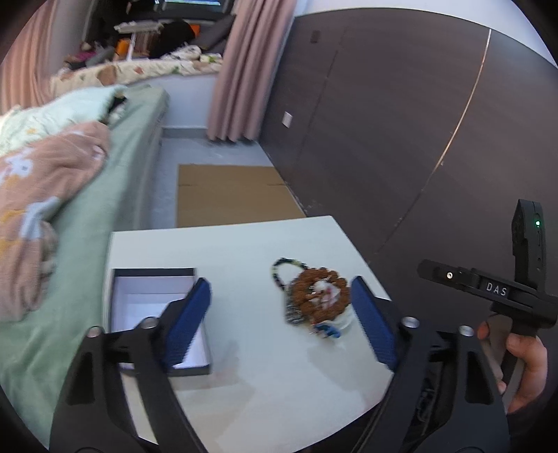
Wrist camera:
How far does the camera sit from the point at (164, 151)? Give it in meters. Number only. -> 1.341
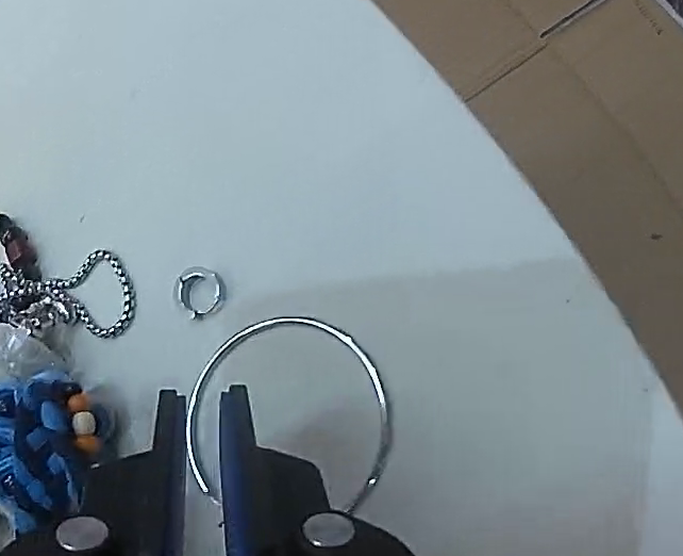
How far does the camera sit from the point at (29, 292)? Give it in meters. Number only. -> 0.182
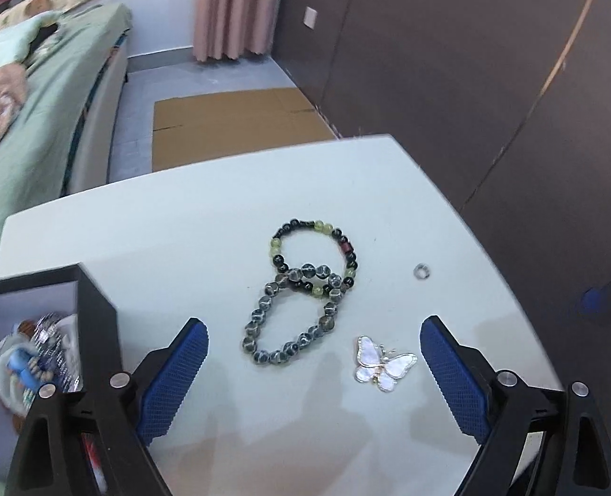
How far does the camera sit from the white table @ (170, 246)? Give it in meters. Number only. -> 0.197
